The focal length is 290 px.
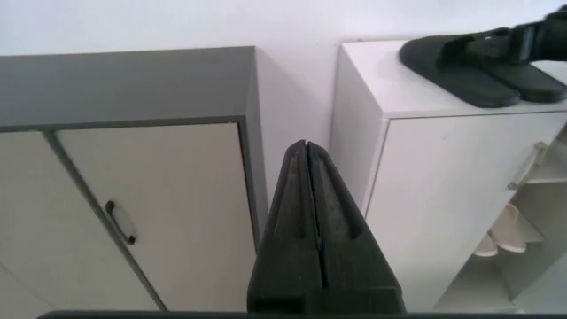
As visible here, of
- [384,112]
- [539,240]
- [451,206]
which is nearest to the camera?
[384,112]

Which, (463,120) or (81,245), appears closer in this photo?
(463,120)

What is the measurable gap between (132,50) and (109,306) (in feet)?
2.046

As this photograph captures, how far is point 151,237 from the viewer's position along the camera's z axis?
56.3 centimetres

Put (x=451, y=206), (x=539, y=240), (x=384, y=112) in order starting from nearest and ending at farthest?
(x=384, y=112) < (x=451, y=206) < (x=539, y=240)

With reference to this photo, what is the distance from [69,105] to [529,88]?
683 millimetres

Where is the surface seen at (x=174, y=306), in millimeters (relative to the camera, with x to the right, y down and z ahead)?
(-276, 366, 740)

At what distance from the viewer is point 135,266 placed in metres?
0.622

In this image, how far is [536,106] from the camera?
410 mm

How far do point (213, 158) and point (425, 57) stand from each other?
1.282ft

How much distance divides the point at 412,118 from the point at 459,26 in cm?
35.5

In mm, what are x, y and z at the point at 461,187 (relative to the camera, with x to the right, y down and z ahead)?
(315, 42, 507)

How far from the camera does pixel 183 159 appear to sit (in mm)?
448

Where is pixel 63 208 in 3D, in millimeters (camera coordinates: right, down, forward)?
(-383, 79, 502)

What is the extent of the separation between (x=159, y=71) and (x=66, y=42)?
254mm

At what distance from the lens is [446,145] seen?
1.466 feet

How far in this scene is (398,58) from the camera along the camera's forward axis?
0.549m

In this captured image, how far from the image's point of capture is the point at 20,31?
0.588 meters

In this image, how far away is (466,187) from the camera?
1.664 ft

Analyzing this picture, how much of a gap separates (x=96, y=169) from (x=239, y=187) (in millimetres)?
226

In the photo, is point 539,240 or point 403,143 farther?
point 539,240

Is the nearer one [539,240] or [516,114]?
[516,114]

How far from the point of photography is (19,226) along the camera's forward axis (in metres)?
0.526
